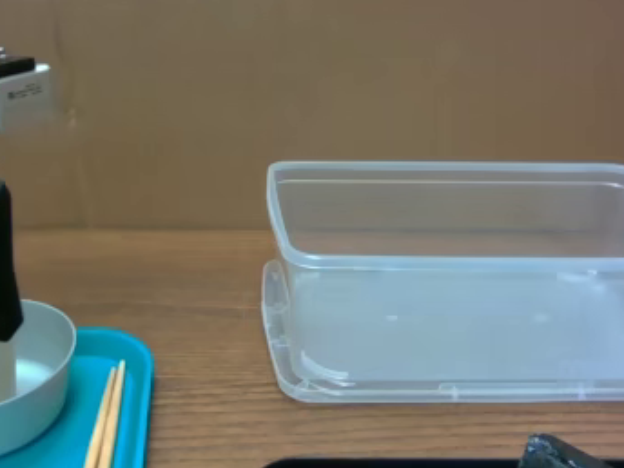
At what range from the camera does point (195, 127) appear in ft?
1.926

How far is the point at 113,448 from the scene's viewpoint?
0.323 metres

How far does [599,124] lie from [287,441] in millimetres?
482

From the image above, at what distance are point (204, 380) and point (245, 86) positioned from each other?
0.303 m

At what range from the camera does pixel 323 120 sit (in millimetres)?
602

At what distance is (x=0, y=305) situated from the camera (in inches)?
9.75

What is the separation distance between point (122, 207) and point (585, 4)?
1.611 feet

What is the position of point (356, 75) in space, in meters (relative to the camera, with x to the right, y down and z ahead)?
(0.041, -0.154, 0.586)

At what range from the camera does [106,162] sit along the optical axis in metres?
0.589

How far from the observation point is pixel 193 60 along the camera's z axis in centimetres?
55.9

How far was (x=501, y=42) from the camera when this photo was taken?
1.943 ft

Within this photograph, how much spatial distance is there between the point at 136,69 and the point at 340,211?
24.1 centimetres

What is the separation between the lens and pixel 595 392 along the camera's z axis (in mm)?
413

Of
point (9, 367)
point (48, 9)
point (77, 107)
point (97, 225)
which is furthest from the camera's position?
point (97, 225)

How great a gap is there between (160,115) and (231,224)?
0.457 ft

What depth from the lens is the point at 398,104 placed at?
0.605m

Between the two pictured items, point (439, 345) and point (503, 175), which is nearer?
point (439, 345)

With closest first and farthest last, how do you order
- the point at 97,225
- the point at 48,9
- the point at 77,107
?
the point at 48,9
the point at 77,107
the point at 97,225

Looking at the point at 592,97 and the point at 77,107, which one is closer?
the point at 77,107

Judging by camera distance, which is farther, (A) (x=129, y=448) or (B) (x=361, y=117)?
(B) (x=361, y=117)

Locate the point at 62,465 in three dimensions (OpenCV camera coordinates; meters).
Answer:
(-0.141, 0.131, 0.313)

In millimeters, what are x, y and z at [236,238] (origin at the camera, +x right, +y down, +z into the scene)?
(-80, 5, 615)

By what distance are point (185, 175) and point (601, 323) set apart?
395mm
